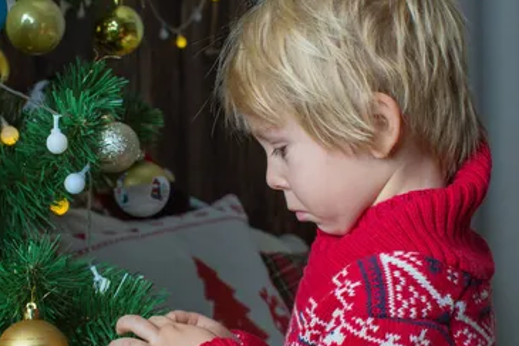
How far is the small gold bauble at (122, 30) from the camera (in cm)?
143.5
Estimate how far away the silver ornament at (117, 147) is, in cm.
120.4
